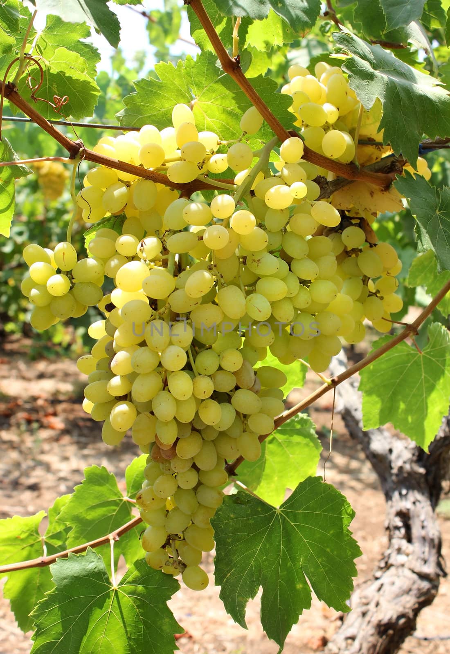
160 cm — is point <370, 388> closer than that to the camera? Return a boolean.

true

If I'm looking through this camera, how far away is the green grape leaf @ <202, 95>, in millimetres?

From the viewpoint of this photo, the green grape leaf @ <202, 95> is 680 mm away.

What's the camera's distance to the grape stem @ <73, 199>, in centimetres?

Seen from the camera, the grape stem @ <73, 199> lies at a depth of 60.3 cm.

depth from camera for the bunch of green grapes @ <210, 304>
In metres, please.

Relative to the camera, the bunch of green grapes @ <210, 304> sits at a depth of 0.578 m.

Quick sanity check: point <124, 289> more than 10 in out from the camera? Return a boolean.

true

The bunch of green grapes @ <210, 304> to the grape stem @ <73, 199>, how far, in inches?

A string stretched from the bunch of green grapes @ <210, 304> to the grape stem @ <73, 199> would measure 5.0 in.

